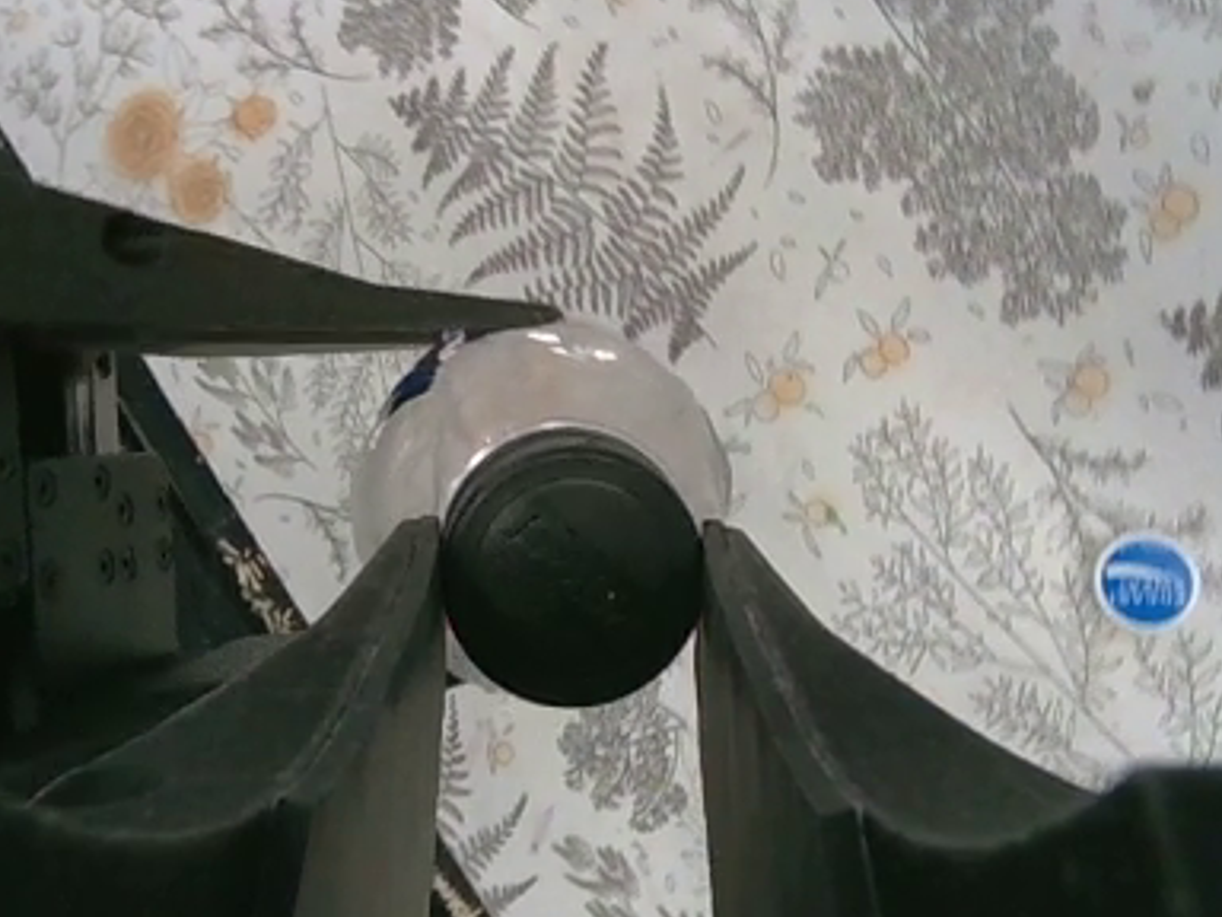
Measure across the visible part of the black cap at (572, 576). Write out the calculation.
Real size: about 3.1 cm
Edges: (572, 431), (572, 705)
Size in pixels = 705 - 431 = 274 px
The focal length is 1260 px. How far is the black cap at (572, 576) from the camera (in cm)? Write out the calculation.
Distance = focal length * real size / size in pixels = 1260 * 3.1 / 274 = 14.3 cm
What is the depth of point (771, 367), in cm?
42.0
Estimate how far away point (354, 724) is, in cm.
9.0
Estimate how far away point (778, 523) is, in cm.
41.3
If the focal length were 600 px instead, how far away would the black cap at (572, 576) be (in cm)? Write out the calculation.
Distance = focal length * real size / size in pixels = 600 * 3.1 / 274 = 6.8 cm
